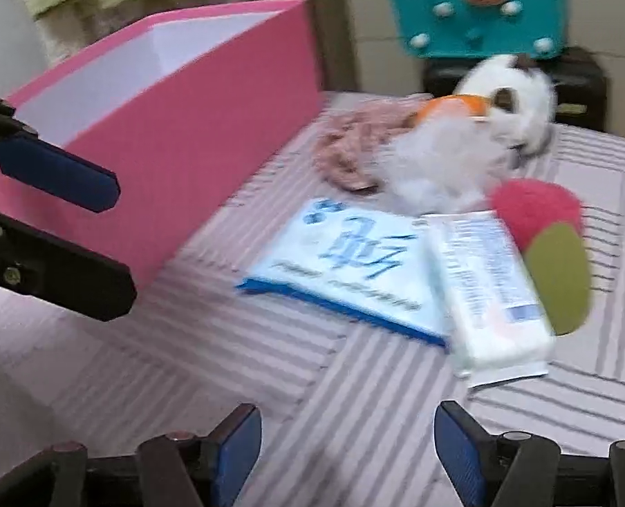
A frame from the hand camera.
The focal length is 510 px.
Looking through the camera, the spot at pixel (140, 248) is about 31.4 centimetres away.
Of the spot at pixel (531, 231) and the spot at pixel (335, 194), the more distant from the viewpoint is the spot at pixel (335, 194).
From the look of it, the spot at pixel (187, 293) is 30.9 centimetres from the camera.
The spot at pixel (291, 286) sits 27.6 centimetres from the camera.
The scene depth at the spot at pixel (160, 200) is 32.2 centimetres.
The Euclidean distance from the spot at pixel (291, 286) to the spot at pixel (160, 200) measures 11.1 centimetres.
In this image, the depth of the spot at pixel (88, 151) is roughly 26.4 centimetres.
